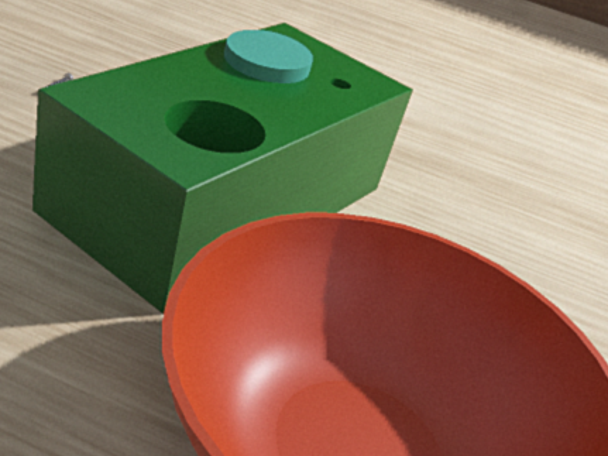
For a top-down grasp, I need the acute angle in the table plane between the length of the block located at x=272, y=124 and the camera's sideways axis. about 53°
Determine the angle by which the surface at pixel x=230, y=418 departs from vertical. about 54°
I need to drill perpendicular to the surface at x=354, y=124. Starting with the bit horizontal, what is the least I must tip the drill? about 1°
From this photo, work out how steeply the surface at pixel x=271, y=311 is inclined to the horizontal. about 47°
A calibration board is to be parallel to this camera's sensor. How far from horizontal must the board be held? about 56°
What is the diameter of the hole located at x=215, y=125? about 0.04m
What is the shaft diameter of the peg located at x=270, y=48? about 0.04m
